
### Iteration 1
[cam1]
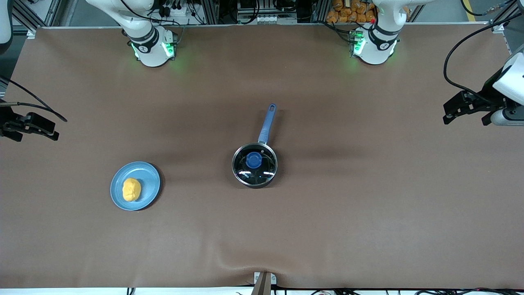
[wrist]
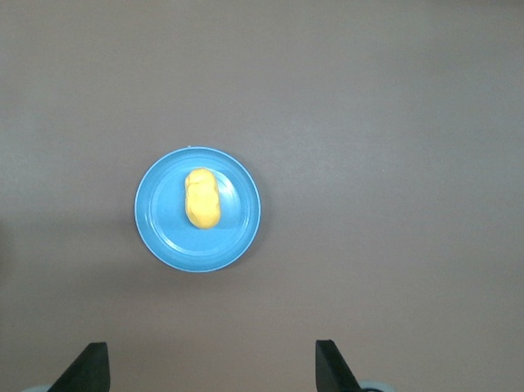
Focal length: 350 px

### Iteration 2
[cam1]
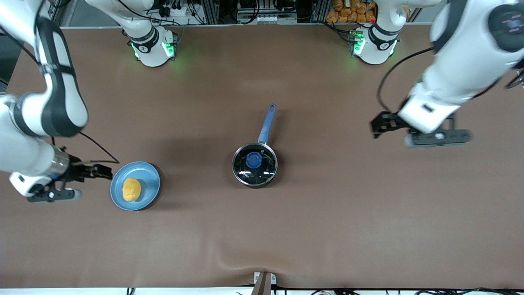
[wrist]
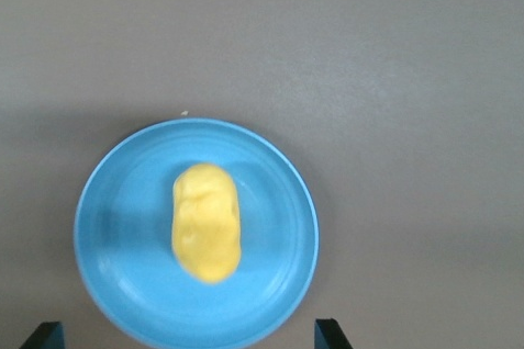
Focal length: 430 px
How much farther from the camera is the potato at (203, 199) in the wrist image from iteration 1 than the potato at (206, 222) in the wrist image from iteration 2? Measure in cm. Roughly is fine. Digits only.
21
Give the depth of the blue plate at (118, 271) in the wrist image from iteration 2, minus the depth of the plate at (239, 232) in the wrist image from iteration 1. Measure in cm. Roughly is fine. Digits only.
-20
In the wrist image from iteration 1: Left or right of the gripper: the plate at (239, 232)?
right
